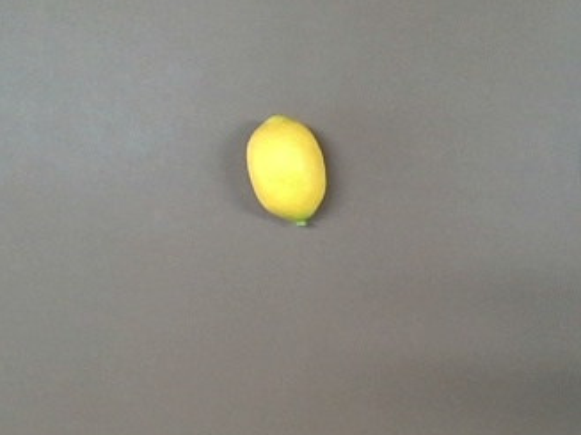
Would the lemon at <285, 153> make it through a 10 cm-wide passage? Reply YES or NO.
YES
